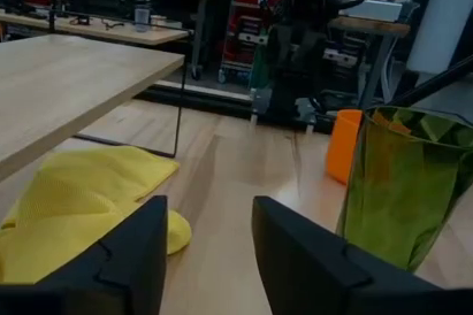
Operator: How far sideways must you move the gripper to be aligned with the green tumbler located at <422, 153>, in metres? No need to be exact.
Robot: 0.16 to the right
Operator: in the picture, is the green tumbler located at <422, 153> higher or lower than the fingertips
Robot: Higher
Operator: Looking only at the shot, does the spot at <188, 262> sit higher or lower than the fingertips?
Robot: Lower
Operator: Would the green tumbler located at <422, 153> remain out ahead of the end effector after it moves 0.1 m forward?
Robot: Yes
